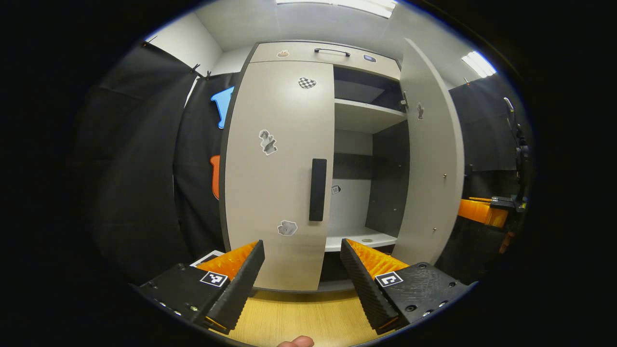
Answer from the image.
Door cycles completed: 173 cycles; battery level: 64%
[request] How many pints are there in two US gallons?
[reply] There are 16 US pints in two US gallons.
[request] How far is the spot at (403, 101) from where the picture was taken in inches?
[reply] Roughly 14 inches
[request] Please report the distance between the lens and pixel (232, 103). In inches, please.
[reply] Roughly 12 inches
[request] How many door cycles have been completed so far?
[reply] 173 cycles
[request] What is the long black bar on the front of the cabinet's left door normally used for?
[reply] It is a handle used for pulling the door open or pushing it shut.
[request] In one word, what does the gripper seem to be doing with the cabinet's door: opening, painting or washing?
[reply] Opening
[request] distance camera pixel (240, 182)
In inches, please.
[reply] Roughly 13 inches
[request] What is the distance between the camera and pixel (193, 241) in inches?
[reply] Roughly 27 inches
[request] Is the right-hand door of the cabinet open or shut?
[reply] The right-hand door is open.
